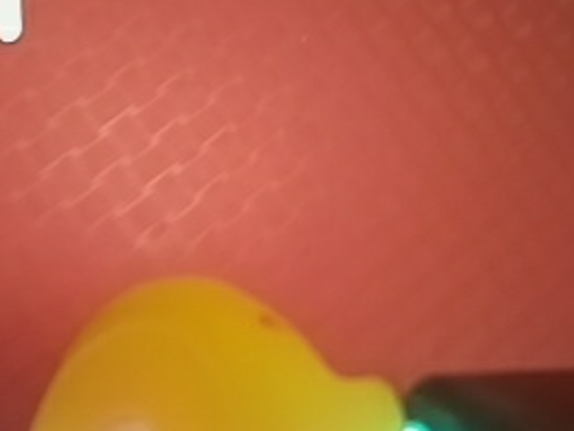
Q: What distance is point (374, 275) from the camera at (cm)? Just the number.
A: 17.7
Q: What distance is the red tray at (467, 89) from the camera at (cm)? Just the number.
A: 18.5
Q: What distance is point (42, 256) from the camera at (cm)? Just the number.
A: 15.6
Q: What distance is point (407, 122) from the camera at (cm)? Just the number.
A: 18.1
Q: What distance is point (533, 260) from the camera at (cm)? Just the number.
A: 18.9
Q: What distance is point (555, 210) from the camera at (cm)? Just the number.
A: 19.1
